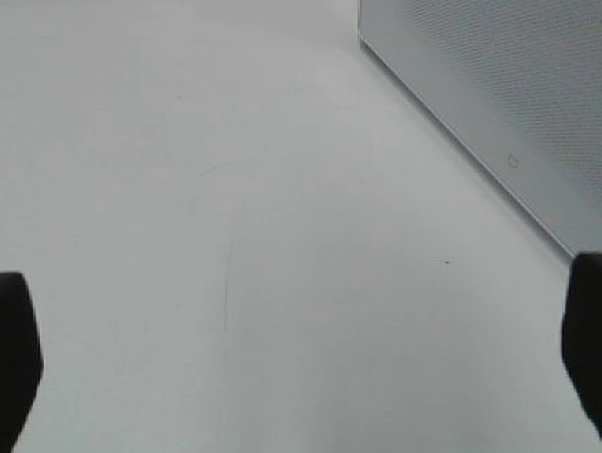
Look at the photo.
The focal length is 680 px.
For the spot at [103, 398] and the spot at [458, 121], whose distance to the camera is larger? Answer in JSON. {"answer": "spot at [458, 121]"}
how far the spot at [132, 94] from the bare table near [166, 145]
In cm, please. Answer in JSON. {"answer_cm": 6.2}
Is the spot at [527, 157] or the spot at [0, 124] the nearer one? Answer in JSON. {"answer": "spot at [527, 157]"}
